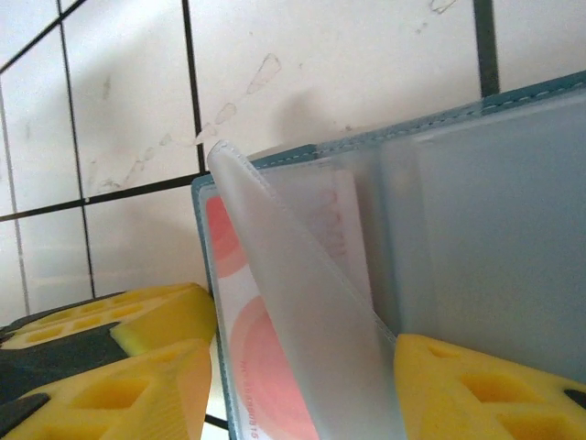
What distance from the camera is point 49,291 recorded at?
23.3 cm

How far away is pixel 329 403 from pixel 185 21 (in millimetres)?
143

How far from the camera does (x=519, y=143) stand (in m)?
0.080

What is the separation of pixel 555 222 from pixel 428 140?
1.33 inches

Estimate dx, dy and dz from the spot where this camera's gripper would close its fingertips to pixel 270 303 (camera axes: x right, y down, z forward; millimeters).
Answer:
(-8, -13, 3)

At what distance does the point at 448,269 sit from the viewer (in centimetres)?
8.5

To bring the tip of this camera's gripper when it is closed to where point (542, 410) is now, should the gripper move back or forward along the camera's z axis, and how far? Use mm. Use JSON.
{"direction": "back", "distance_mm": 36}

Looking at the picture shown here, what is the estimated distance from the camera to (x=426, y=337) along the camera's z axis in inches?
3.35

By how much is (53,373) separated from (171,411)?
0.051 meters

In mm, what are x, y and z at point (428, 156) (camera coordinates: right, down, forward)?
(35, -17, 92)

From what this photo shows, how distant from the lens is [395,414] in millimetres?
94

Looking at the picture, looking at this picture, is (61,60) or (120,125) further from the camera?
(61,60)

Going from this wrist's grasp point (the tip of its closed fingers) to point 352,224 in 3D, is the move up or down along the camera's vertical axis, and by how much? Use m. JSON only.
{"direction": "up", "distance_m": 0.034}

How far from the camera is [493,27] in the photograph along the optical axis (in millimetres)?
82

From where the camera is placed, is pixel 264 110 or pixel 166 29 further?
pixel 166 29

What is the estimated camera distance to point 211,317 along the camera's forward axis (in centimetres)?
13.5

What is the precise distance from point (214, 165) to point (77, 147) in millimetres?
140

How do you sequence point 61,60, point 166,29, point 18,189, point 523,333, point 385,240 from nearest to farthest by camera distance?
1. point 523,333
2. point 385,240
3. point 166,29
4. point 61,60
5. point 18,189

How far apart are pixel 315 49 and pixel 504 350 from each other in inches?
3.72

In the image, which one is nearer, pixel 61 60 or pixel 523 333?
pixel 523 333

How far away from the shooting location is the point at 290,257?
0.095m

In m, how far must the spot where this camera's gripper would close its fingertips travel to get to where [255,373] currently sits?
0.030

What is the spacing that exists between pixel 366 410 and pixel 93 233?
0.549ft

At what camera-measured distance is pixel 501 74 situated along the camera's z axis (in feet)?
0.267

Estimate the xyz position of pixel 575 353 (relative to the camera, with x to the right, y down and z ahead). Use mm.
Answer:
(57, 26, 72)

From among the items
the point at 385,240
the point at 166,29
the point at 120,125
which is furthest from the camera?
the point at 120,125

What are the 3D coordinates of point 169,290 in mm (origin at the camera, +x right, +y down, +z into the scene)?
(-47, 26, 139)
